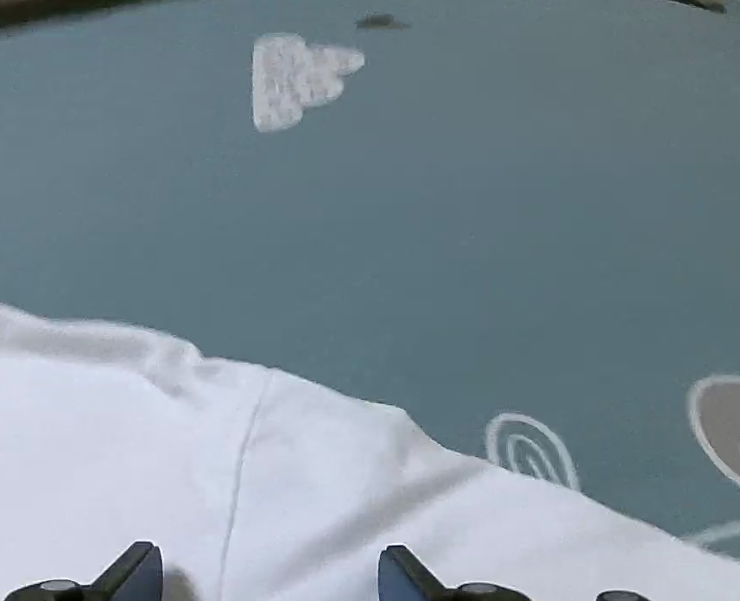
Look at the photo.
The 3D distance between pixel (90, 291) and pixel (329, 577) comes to 15 cm.
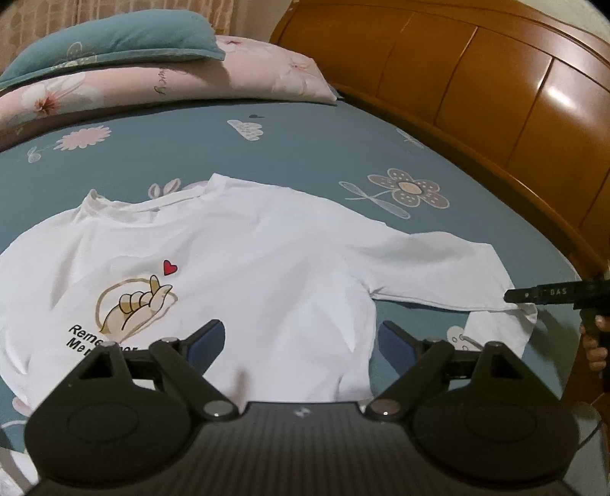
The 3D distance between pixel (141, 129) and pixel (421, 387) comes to 67 cm.
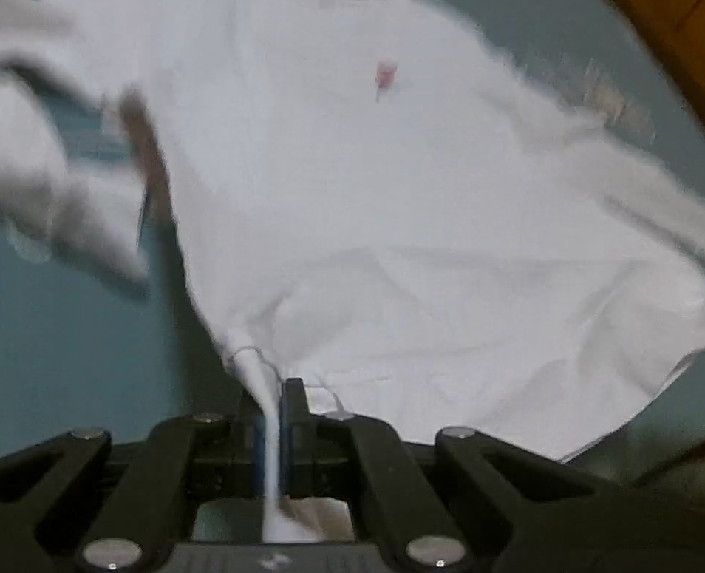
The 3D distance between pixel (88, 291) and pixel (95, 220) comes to 3 cm.
